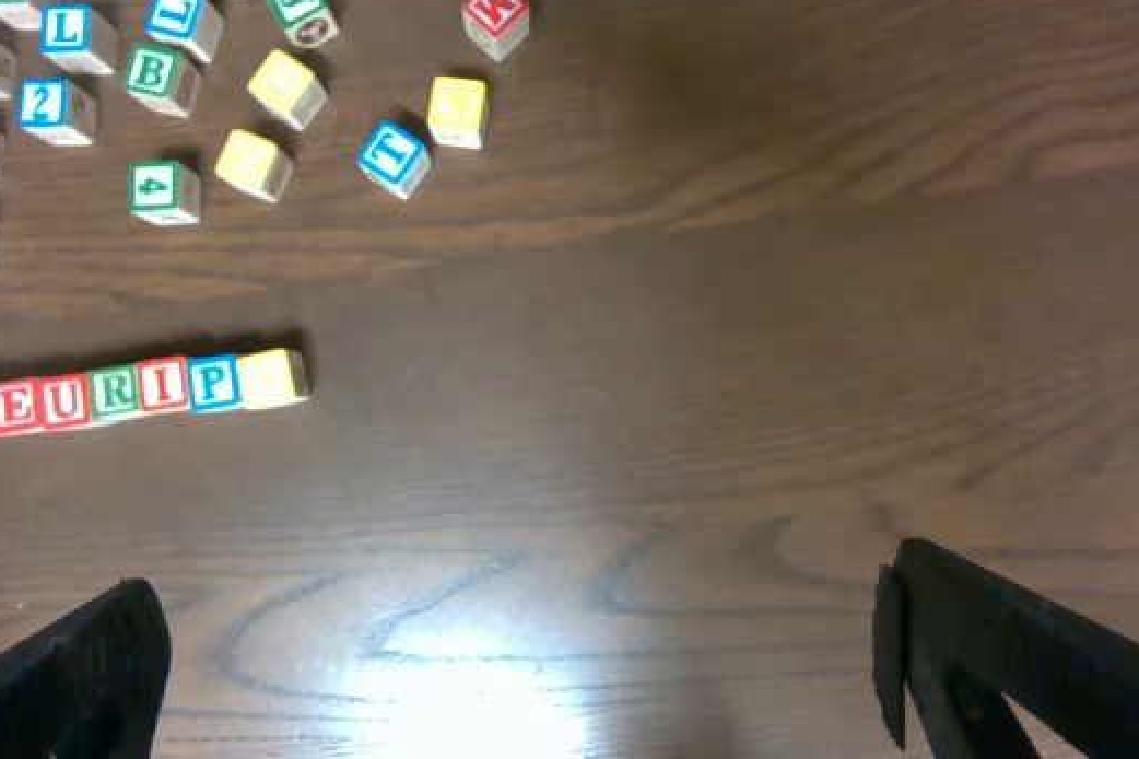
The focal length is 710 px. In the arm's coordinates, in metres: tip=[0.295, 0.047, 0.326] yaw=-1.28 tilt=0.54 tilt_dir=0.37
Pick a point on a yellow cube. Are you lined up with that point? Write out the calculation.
Yellow cube: pixel (460, 92)
Where the gripper would land: (531, 482)
Error right in the picture ≈ -0.042 m
Error up in the picture ≈ 0.226 m
Picture right, in the arm's axes = (cos(yaw), sin(yaw)) = (cos(-1.28), sin(-1.28)) = (0.287, -0.958)
Picture up, in the arm's axes = (-sin(yaw), cos(yaw)) = (0.958, 0.287)
Move = error right · picture right + error up · picture up = -0.042 · (0.287, -0.958) + 0.226 · (0.958, 0.287) = (0.204, 0.105) m
Target = tip + move = (0.295, 0.047) + (0.204, 0.105) = (0.499, 0.152) m
Distance to move = √(0.204² + 0.105²) = 0.229 m
Lined up (within 0.02 m)? 0.229 ≥ 0.02, so no
